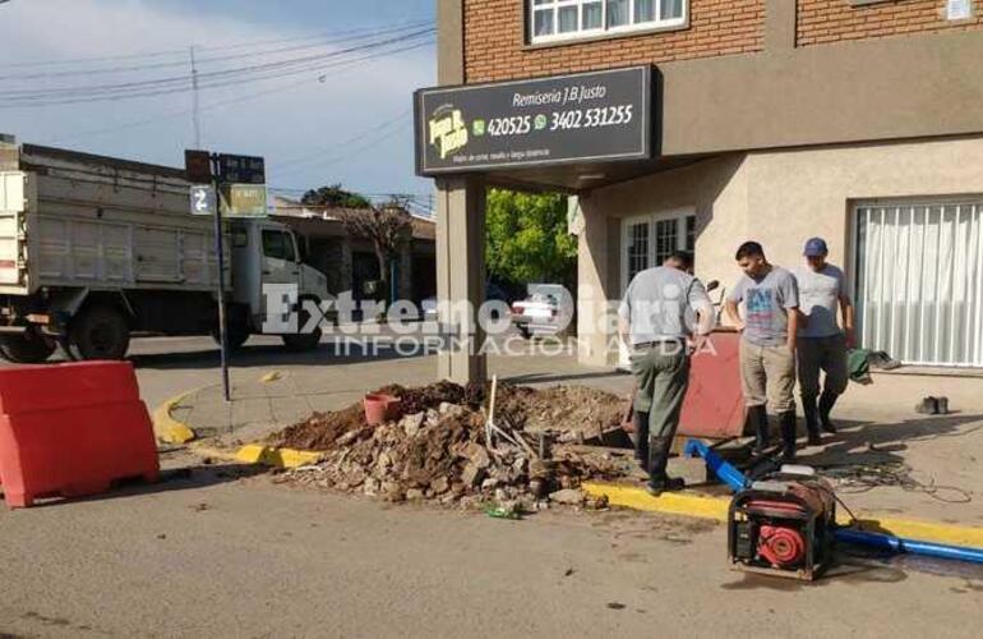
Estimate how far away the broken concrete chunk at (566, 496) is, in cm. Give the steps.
Edges: (549, 495), (584, 498)
Physical size ≈ 26.4 cm
Size in pixels = √((584 − 549)² + (498 − 495)²) = 35 px
Focal length ≈ 880 px
Depth = focal length × physical size / size in pixels = 880 × 26.4 / 35 = 663.8 cm
